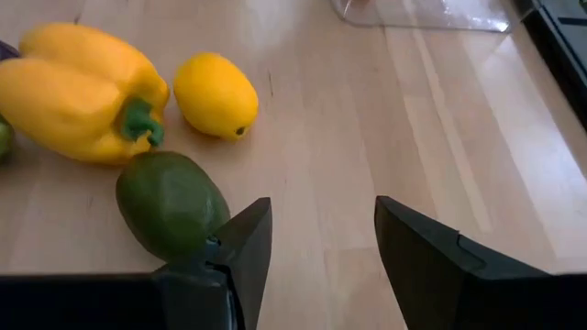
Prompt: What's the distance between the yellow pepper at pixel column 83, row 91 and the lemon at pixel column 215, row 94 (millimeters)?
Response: about 72 mm

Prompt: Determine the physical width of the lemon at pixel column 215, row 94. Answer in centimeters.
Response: about 6.2 cm

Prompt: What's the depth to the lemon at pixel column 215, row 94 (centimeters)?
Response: about 19.2 cm

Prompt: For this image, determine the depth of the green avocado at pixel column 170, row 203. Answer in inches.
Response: about 6.0 in

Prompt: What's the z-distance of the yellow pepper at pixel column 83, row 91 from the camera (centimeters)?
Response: about 15.5 cm

